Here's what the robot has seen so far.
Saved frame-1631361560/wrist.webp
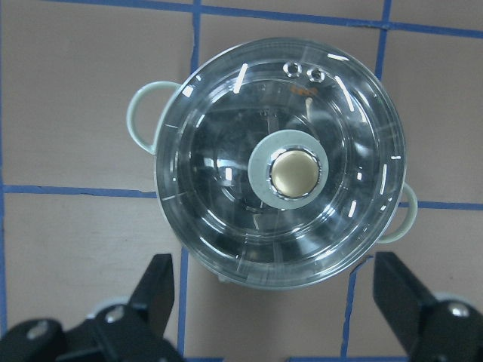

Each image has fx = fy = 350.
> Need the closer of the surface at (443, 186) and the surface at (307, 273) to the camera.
The surface at (307, 273)
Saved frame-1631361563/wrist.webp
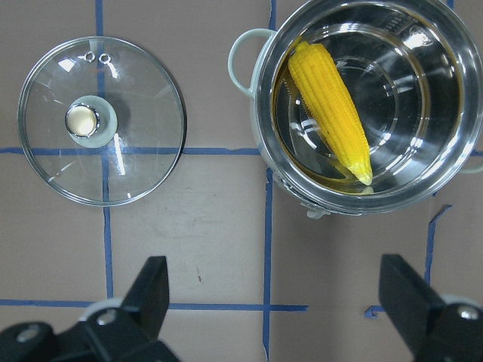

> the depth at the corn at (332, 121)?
Approximately 414 mm
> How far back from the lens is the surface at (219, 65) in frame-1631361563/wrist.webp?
Approximately 493 mm
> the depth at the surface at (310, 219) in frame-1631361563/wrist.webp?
Approximately 519 mm
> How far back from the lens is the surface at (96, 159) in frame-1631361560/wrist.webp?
Approximately 455 mm
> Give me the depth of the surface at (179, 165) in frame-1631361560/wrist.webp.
Approximately 337 mm
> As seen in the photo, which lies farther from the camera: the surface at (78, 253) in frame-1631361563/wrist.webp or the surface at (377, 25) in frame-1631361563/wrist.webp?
The surface at (78, 253) in frame-1631361563/wrist.webp
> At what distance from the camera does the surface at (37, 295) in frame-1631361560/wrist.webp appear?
Approximately 474 mm
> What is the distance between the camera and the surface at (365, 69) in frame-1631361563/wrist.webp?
Approximately 466 mm
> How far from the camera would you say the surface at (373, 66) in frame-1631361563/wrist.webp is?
Approximately 461 mm
